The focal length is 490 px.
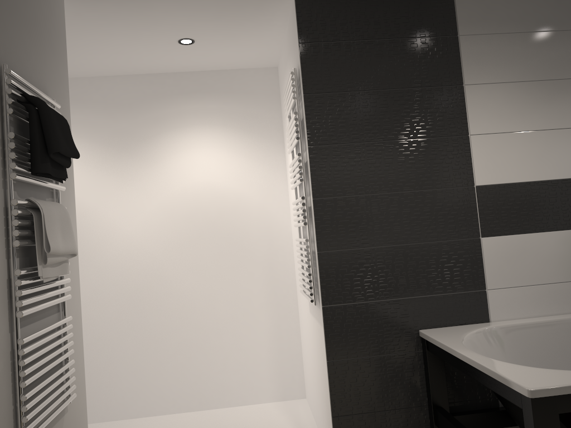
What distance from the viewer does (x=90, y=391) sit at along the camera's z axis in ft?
11.7

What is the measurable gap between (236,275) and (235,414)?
0.98 m

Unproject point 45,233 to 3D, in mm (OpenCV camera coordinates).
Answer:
(-861, 129, 1773)

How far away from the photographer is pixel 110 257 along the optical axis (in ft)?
11.9

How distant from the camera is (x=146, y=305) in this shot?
3632mm

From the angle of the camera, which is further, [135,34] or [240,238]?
[240,238]

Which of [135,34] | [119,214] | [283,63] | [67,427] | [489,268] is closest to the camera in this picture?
[67,427]

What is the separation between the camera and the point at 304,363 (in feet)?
11.8

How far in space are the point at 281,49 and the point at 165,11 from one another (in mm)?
960

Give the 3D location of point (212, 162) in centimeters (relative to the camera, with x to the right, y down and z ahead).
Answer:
(-56, -27, 375)

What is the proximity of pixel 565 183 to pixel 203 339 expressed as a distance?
2596mm

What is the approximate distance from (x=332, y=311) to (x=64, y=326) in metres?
1.27

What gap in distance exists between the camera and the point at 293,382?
12.1 feet

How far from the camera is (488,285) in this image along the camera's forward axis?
8.67 feet

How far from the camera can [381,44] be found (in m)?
2.69

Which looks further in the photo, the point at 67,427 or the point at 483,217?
the point at 483,217

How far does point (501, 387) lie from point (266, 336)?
7.00 ft

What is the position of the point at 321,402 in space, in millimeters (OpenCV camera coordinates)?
(208, 1185, 2857)

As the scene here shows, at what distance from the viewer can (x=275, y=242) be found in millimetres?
3750

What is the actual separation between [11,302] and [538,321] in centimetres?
242

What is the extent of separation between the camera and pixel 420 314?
102 inches

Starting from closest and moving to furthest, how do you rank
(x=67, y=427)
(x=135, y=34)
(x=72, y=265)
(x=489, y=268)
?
(x=67, y=427)
(x=72, y=265)
(x=489, y=268)
(x=135, y=34)

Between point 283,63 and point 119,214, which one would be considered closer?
point 283,63
